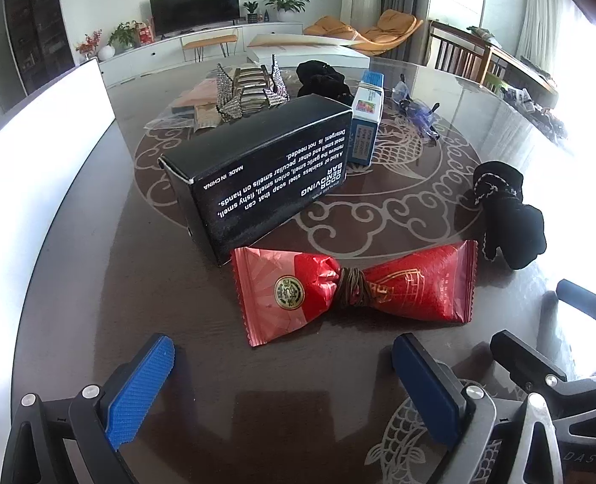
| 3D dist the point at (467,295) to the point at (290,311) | 9 centimetres |
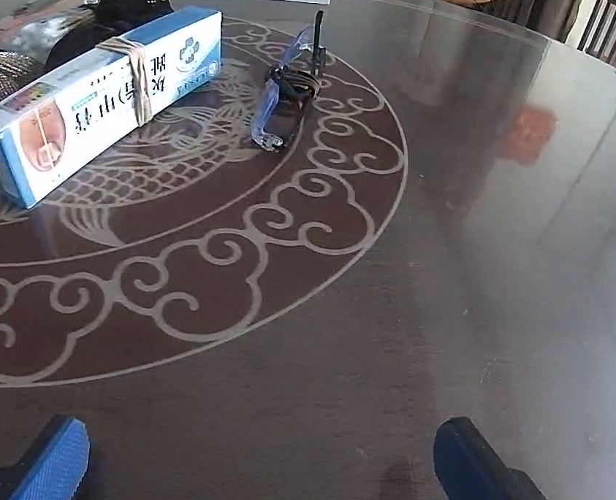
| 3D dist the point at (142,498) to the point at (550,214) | 25 centimetres |
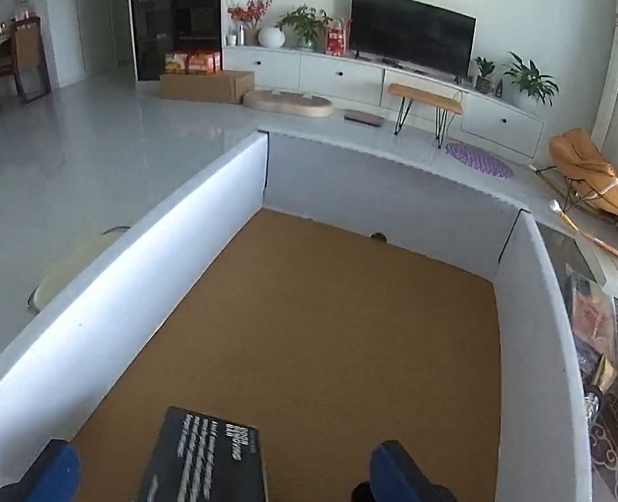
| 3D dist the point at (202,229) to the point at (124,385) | 16 centimetres |
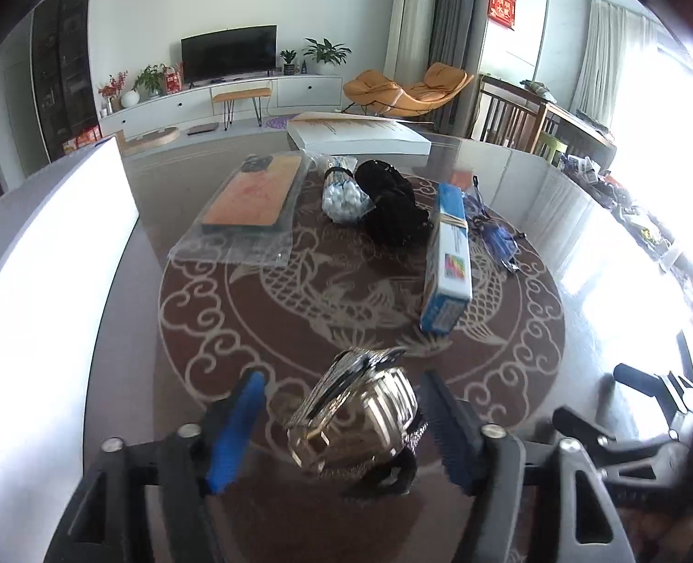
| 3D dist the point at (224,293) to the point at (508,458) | 19 centimetres |
